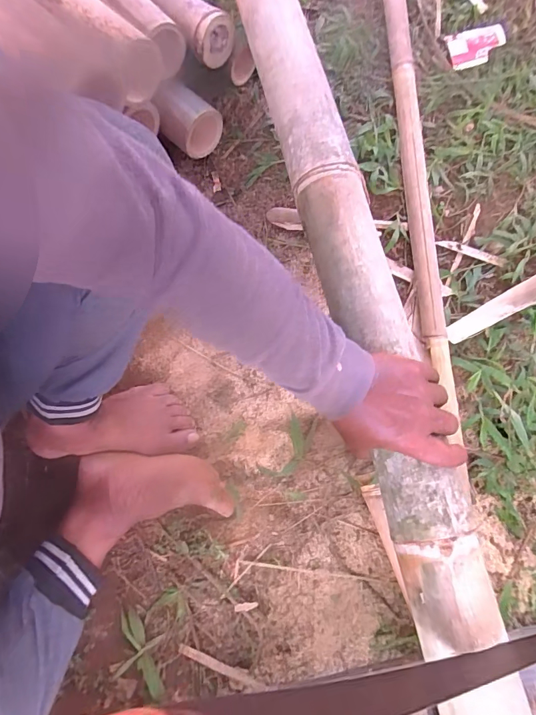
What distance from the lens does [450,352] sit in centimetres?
60.7

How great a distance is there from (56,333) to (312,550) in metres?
0.441

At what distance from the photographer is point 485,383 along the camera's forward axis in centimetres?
59.4

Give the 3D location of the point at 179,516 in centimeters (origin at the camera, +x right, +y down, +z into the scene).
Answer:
(-12.4, 22.2, 56.9)

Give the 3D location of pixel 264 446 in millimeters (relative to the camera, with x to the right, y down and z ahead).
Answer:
(-5, 130, 593)

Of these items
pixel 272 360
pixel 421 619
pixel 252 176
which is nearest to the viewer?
pixel 272 360

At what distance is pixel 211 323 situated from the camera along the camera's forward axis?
0.292 m

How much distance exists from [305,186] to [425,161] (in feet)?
1.058

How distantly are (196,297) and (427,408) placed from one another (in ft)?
0.781

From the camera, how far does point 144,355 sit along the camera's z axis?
61.3cm

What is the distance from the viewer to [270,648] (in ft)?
1.789

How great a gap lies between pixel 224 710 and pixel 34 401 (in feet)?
1.169

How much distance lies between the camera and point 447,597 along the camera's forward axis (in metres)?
0.363

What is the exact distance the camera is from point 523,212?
637 millimetres

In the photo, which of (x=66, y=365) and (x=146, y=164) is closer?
(x=146, y=164)

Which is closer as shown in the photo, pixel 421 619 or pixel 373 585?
pixel 421 619

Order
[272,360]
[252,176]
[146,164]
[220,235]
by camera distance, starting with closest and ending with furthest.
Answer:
[146,164], [220,235], [272,360], [252,176]

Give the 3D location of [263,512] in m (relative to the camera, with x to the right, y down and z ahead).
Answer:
(-0.006, 0.220, 0.576)

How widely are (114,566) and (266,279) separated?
49.0cm

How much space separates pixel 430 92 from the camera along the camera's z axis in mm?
677

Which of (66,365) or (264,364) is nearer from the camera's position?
(264,364)

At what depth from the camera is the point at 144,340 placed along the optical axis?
619mm

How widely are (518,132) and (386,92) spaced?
235mm
